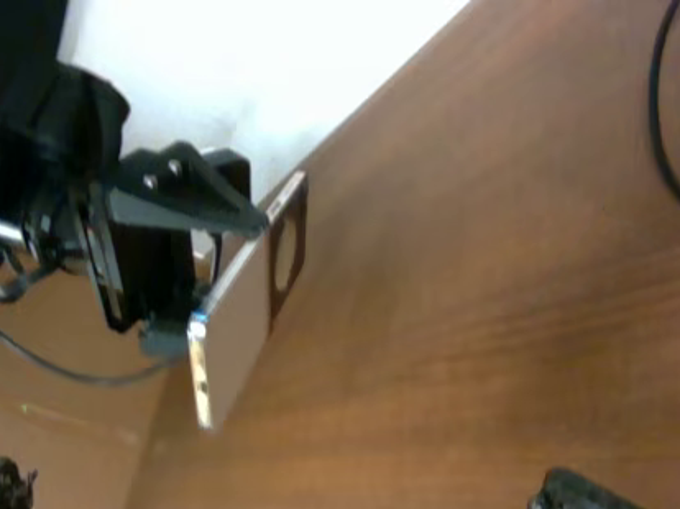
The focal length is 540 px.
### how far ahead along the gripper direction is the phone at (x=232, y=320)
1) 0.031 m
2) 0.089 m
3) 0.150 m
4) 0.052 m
3

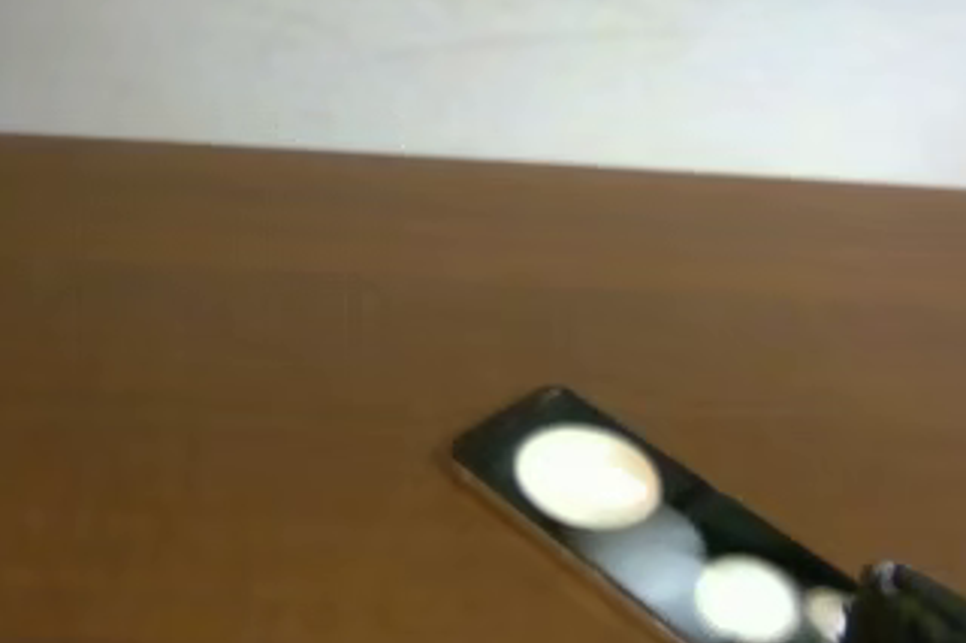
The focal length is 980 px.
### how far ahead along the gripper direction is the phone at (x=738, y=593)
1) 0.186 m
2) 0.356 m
1

